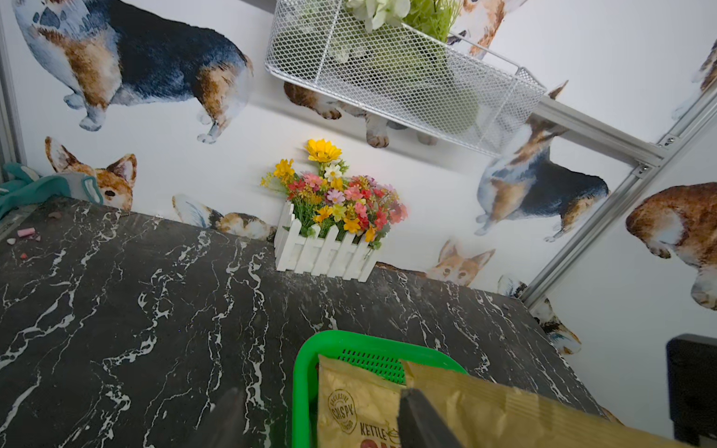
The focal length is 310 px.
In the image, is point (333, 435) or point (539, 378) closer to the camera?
point (333, 435)

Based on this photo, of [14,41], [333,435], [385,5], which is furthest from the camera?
[14,41]

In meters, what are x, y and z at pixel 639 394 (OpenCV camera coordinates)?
(0.571, 0.329, 0.705)

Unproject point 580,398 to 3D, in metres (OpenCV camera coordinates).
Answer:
(0.444, 0.332, 0.681)

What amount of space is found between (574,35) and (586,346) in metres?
0.635

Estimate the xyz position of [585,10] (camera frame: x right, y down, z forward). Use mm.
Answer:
(366, -326, 558)

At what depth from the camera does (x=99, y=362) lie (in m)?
0.352

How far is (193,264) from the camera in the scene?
528mm

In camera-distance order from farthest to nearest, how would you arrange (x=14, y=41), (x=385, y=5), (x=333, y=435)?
(x=14, y=41) → (x=385, y=5) → (x=333, y=435)

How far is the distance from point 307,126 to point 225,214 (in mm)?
246

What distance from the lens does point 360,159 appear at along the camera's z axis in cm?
62.8

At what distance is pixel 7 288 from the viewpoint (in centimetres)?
36.6

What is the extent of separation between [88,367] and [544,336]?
91.1cm

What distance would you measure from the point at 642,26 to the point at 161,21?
0.785m

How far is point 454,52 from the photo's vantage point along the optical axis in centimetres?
41.9

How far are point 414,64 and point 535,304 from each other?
30.09 inches

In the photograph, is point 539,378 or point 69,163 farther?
point 539,378

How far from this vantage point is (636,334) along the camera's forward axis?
72.2cm

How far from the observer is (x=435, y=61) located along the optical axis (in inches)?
16.69

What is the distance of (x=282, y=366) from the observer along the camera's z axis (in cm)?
45.4

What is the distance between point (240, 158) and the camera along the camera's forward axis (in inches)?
22.72

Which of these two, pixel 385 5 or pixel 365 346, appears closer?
pixel 385 5

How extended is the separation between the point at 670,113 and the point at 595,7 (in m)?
0.297
